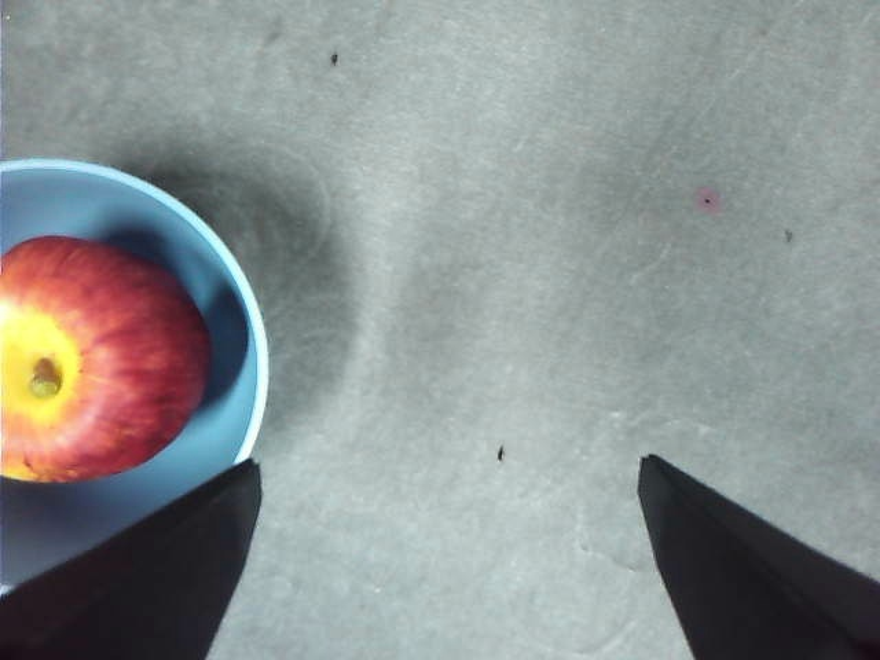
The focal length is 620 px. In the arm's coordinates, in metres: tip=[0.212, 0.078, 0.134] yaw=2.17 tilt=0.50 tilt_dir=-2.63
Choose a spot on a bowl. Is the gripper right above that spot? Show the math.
Bowl: at (206, 275)
Going straight down, the gripper lands at: (437, 442)
Offset right in the picture ≈ -0.084 m
Offset up in the picture ≈ 0.060 m
Picture right, in the arm's axes = (cos(yaw), sin(yaw)) = (cos(2.17), sin(2.17)) = (-0.564, 0.826)
Picture up, in the arm's axes = (-sin(yaw), cos(yaw)) = (-0.826, -0.564)
Move = offset right × picture right + offset up × picture up = -0.084 × (-0.564, 0.826) + 0.060 × (-0.826, -0.564) = (-0.002, -0.103) m
Goal = tip + move = (0.212, 0.078) + (-0.002, -0.103) = (0.210, -0.025) m
Length of the move = √((-0.002)² + (-0.103)²) = 0.103 m
Lined up (within 0.02 m)? 0.103 ≥ 0.02, so no
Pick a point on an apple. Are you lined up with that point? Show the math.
Apple: at (96, 358)
Going straight down, the gripper lands at: (437, 442)
Offset right in the picture ≈ -0.093 m
Offset up in the picture ≈ 0.026 m
Picture right, in the arm's axes = (cos(yaw), sin(yaw)) = (cos(2.17), sin(2.17)) = (-0.564, 0.826)
Picture up, in the arm's axes = (-sin(yaw), cos(yaw)) = (-0.826, -0.564)
Move = offset right × picture right + offset up × picture up = -0.093 × (-0.564, 0.826) + 0.026 × (-0.826, -0.564) = (0.031, -0.091) m
Goal = tip + move = (0.212, 0.078) + (0.031, -0.091) = (0.243, -0.013) m
Length of the move = √(0.031² + (-0.091)²) = 0.096 m
Lined up (within 0.02 m)? 0.096 ≥ 0.02, so no
